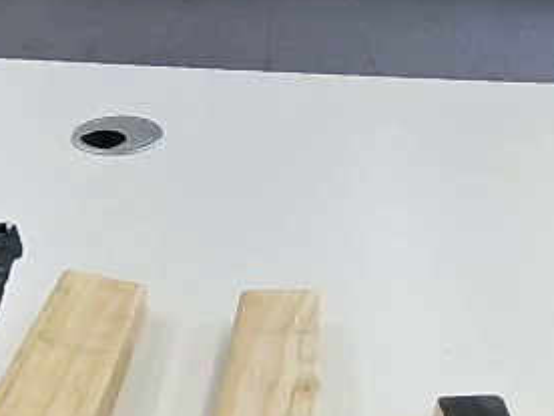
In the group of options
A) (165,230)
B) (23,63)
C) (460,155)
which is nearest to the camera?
(165,230)

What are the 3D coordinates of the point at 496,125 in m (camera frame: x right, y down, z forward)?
(0.167, -0.063, 0.452)

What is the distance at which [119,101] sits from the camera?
46.0 cm

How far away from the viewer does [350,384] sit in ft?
0.787

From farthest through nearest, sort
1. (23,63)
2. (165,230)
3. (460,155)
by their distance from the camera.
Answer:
(23,63) → (460,155) → (165,230)

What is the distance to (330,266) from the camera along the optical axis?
304mm

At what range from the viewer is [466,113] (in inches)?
18.43

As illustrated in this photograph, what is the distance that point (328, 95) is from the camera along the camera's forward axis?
48.7 cm

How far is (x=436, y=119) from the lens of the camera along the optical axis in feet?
1.504

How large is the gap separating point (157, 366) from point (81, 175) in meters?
0.167

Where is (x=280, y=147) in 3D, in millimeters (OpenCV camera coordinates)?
(2, -41, 411)

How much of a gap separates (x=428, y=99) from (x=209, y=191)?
220 millimetres

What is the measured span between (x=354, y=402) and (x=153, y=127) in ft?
0.855

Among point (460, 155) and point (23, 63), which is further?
point (23, 63)

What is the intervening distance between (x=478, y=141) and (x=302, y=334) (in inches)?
10.07

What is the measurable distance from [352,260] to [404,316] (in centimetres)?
4.6

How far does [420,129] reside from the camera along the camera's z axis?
443 millimetres

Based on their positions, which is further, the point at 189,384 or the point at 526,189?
the point at 526,189

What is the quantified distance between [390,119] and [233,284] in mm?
222

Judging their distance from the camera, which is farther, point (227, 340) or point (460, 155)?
point (460, 155)

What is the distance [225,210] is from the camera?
1.132 feet

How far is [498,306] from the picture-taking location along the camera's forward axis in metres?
0.281

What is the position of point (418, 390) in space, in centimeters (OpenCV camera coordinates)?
(5.6, 7.2, 23.8)
